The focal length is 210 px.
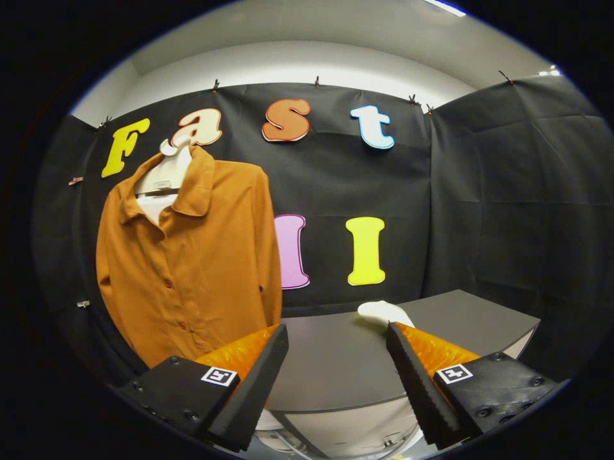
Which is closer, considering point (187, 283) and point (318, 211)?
point (187, 283)

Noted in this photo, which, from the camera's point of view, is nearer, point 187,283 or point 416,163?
point 187,283

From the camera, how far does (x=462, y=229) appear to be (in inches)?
30.28

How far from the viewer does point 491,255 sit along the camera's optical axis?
62.1cm

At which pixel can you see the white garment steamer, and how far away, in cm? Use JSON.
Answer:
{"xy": [383, 312], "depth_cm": 34.7}

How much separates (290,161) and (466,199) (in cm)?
80.9

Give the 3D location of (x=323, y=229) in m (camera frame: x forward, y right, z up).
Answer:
(0.829, 0.064, 0.005)

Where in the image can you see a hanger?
(170,167)

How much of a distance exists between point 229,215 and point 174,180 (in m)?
0.15

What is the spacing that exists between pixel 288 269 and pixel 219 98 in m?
0.93

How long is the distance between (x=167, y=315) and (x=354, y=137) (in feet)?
3.16

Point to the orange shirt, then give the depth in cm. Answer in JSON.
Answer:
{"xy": [192, 255], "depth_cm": 32.3}

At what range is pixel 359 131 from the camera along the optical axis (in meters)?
0.83

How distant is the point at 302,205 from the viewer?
815 millimetres

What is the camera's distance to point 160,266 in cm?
30.4

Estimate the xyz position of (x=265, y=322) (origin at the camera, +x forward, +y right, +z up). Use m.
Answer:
(0.338, -0.080, -0.189)

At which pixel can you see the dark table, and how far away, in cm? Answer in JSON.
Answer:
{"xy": [333, 358], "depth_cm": 28.4}

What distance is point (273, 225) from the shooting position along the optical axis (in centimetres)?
37.3

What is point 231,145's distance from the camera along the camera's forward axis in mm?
731

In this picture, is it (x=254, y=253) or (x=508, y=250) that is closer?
(x=254, y=253)

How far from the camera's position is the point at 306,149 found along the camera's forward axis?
0.81m
